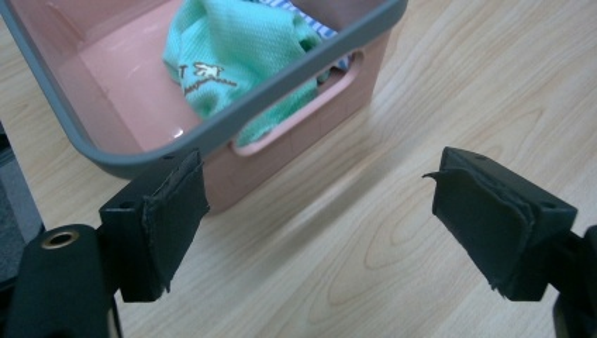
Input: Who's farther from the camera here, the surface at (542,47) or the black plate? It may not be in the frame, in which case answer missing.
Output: missing
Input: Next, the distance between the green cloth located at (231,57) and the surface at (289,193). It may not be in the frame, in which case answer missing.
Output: 9.8cm
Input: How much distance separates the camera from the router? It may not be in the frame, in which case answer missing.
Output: missing
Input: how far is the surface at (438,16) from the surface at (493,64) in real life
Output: 6.9cm
